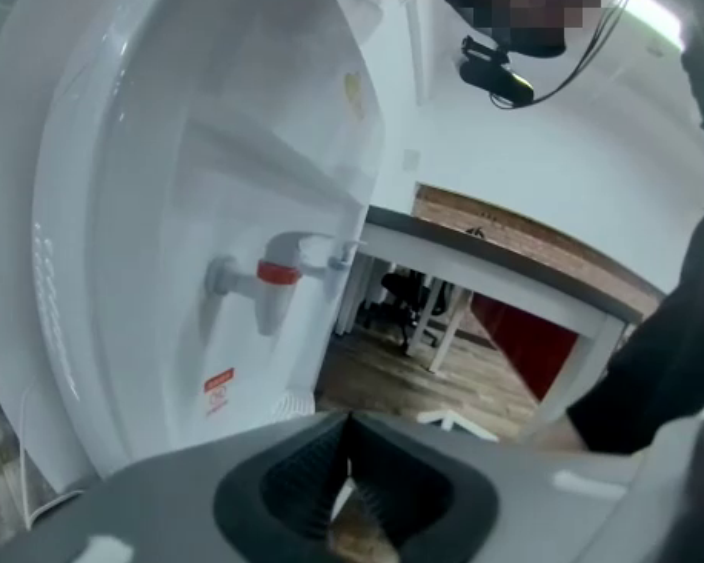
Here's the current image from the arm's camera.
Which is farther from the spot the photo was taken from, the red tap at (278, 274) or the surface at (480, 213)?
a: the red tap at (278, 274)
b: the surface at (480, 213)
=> b
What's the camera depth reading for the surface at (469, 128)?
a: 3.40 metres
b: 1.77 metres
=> b
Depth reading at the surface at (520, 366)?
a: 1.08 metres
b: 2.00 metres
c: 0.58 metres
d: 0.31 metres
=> c
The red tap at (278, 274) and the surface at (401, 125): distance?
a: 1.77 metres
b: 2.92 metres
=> a
